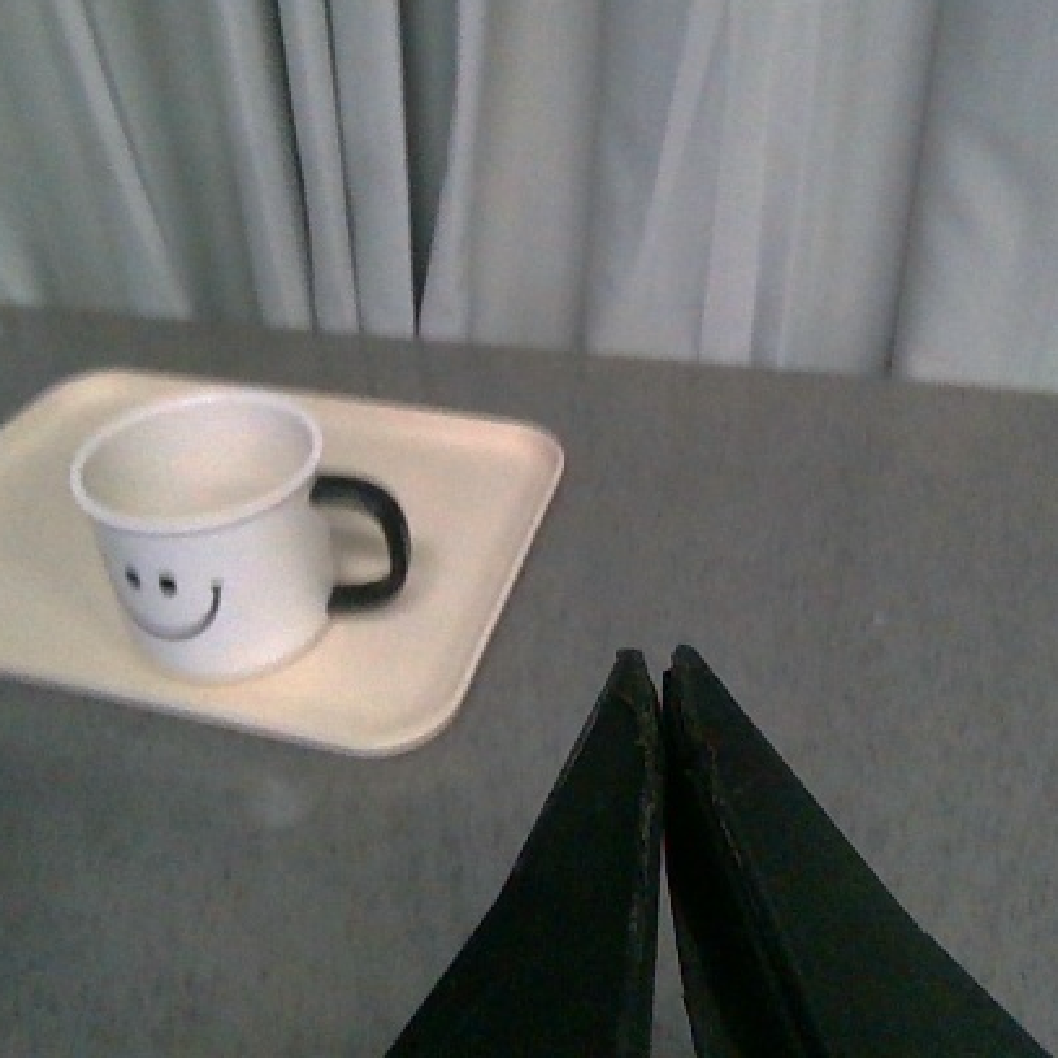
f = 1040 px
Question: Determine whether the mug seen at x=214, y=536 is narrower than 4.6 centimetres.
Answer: no

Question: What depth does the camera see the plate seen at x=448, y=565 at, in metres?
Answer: 0.490 metres

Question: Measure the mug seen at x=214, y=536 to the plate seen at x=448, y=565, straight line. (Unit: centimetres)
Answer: 13.7 centimetres

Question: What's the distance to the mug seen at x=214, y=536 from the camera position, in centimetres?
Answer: 37.6 centimetres

